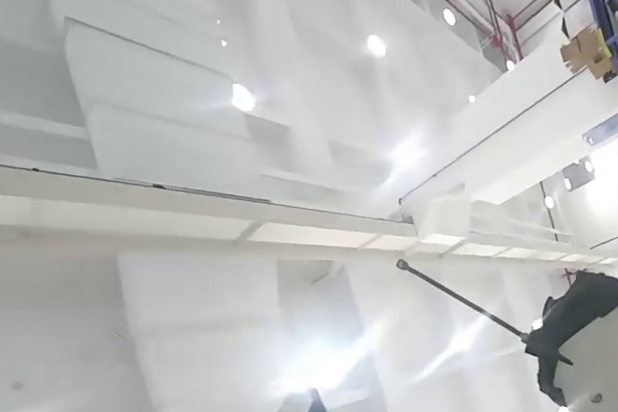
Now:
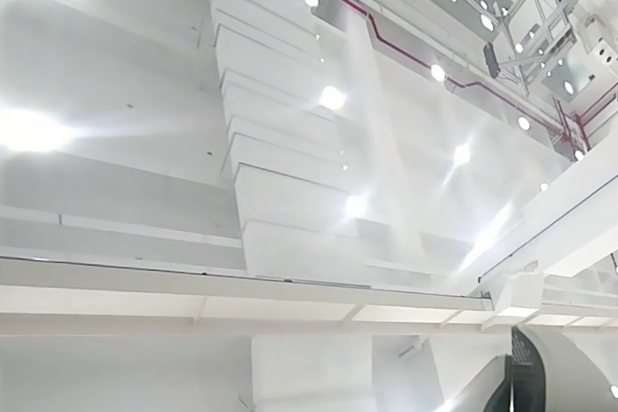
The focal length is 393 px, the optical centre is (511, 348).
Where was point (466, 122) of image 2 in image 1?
[379, 4]
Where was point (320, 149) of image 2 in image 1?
[184, 11]
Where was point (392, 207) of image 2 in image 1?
[290, 104]
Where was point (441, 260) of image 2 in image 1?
[355, 175]
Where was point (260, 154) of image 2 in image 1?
[97, 9]
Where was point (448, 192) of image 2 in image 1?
[360, 93]
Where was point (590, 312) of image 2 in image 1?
[517, 244]
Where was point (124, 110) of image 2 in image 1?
out of view
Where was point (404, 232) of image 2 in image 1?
[308, 137]
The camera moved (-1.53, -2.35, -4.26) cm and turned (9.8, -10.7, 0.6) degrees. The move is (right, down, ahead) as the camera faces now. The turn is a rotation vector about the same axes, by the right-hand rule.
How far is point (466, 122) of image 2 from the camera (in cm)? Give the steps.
Match in image 1: (379, 4)
Lens distortion: small
Corrected for the turn = (379, 4) rotated by (-9.8, 10.7, -0.6) degrees = (464, 119)
Disparity in y = 119 - 122 = -3 px, too small to triangulate
Depth by eye: about 634.7 cm
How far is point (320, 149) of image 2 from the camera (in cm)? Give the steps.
Match in image 1: (184, 11)
Lens distortion: small
Corrected for the turn = (184, 11) rotated by (-9.8, 10.7, -0.6) degrees = (316, 145)
Disparity in x = 316 - 320 = -4 px, too small to triangulate
Depth by eye: about 449.0 cm
